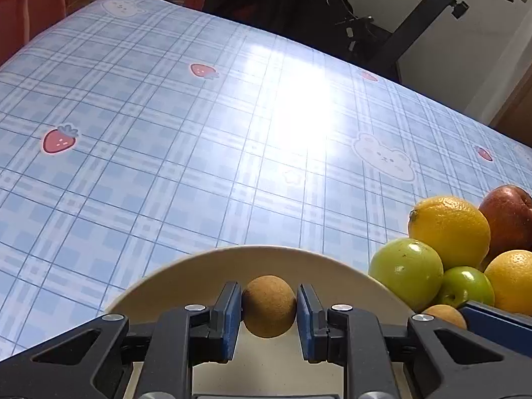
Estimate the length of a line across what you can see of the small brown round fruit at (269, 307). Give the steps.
Actual span ≈ 2.5 cm
Edge pixels: (269, 275), (269, 338)
Apparent span = 338 − 275 = 63 px
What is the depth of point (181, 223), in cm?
22.2
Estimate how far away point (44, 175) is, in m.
0.211
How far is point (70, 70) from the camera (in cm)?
28.5
